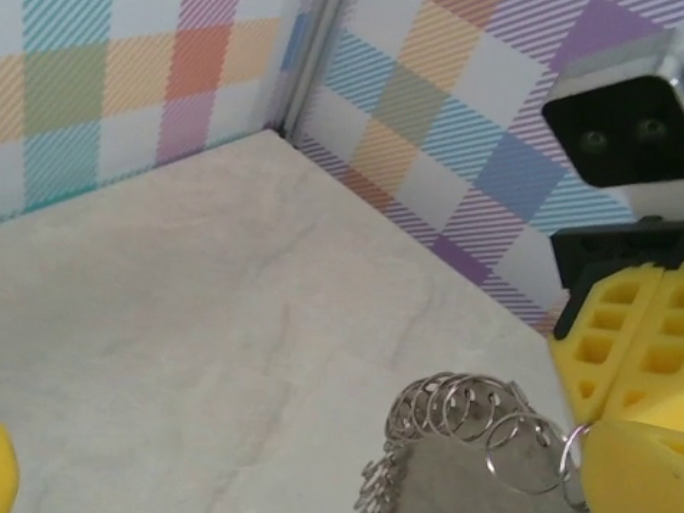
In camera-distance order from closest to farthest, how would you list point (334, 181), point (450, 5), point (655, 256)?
1. point (655, 256)
2. point (450, 5)
3. point (334, 181)

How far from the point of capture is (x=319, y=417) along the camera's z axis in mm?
513

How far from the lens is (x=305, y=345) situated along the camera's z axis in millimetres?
565

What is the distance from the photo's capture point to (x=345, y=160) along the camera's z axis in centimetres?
87.3

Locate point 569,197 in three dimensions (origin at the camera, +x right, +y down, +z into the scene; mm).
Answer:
(276, -72, 708)

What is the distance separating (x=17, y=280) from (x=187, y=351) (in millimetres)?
168

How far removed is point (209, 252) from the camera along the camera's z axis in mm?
609

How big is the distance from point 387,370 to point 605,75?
44.1 cm

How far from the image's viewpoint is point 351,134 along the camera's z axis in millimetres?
848

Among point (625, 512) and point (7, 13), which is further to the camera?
point (7, 13)

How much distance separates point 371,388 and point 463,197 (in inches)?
13.33

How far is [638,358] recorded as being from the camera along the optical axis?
0.536 ft

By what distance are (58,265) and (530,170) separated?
55.8 cm

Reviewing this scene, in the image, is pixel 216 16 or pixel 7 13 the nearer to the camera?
pixel 7 13

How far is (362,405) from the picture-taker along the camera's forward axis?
1.775 feet

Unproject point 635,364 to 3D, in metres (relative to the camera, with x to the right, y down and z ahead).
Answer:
(0.081, 0.030, 0.163)

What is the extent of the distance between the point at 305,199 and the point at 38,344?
383 millimetres

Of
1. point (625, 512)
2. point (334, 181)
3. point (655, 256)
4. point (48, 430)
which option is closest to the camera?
point (625, 512)

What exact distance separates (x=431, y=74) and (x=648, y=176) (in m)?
0.592

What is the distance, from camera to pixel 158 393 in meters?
0.469

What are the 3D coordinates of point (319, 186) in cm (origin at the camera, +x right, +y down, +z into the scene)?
(-3.2, -9.7, 77.7)

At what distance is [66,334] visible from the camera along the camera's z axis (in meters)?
0.474

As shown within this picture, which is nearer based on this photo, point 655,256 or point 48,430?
point 655,256
